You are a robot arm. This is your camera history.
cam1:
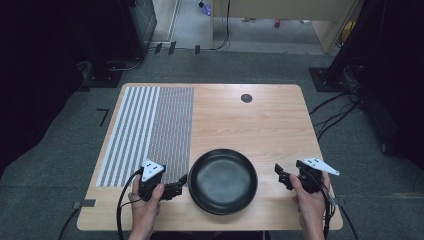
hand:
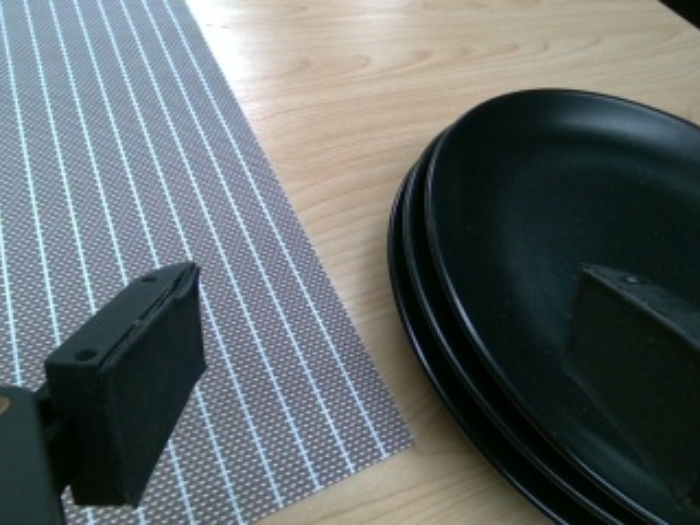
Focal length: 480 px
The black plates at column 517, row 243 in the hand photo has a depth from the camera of 19.7 cm.
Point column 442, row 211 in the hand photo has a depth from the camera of 17.5 cm.
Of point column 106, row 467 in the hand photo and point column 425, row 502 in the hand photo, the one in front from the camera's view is point column 106, row 467 in the hand photo.
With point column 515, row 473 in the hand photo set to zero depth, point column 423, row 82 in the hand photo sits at 16.5 cm.
